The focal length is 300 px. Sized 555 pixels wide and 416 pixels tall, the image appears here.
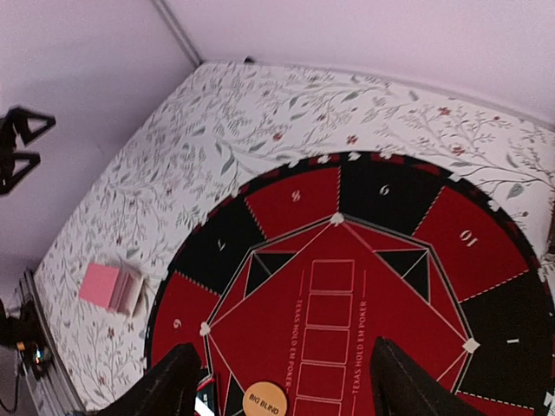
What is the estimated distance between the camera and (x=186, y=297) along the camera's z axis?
1.162 ft

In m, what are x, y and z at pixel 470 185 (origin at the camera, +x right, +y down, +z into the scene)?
(0.223, -0.025, 0.295)

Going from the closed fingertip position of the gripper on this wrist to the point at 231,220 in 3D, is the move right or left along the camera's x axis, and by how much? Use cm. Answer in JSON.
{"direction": "left", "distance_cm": 6.4}

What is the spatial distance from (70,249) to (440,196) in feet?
2.18

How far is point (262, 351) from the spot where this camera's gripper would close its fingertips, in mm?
220

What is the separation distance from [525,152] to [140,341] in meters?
0.57

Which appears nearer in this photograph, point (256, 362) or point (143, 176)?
point (256, 362)

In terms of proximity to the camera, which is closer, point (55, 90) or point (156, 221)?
point (156, 221)

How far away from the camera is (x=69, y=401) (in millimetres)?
325

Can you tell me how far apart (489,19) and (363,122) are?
0.777 feet

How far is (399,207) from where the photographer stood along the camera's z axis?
1.039 ft

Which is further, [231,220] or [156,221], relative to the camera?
[156,221]

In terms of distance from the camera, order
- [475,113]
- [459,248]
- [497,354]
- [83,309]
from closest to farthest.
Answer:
[497,354] < [459,248] < [475,113] < [83,309]

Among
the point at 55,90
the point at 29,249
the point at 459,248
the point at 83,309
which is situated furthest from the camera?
the point at 29,249

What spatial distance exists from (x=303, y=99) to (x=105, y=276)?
423 mm

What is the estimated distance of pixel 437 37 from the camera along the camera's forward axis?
334 mm

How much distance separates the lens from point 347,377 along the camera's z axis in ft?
0.81

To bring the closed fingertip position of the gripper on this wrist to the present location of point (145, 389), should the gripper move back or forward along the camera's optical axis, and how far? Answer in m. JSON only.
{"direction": "back", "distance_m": 0.032}

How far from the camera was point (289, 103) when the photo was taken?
48.0cm

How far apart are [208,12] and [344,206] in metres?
0.54

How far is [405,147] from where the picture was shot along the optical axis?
35.5 centimetres

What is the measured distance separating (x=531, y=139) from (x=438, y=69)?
0.18 meters

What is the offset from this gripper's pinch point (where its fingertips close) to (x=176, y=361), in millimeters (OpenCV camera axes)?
(-32, -6, -18)

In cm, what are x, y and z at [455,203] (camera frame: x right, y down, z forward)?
(19.8, -0.3, 29.2)

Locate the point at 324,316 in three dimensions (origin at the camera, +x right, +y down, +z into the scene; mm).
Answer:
(47, 113, 285)

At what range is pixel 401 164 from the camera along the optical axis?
13.54 inches

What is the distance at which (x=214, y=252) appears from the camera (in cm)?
37.5
